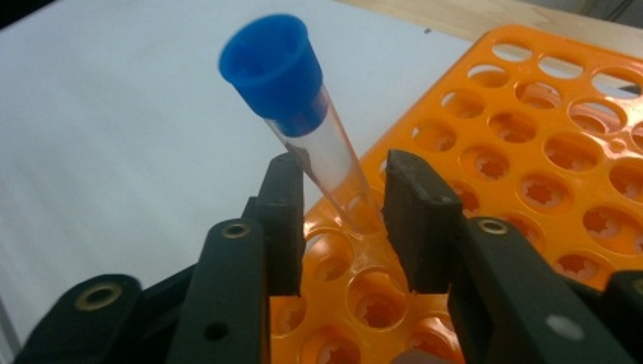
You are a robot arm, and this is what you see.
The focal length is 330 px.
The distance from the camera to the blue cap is 6 centimeters.
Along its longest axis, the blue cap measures 2 centimeters.
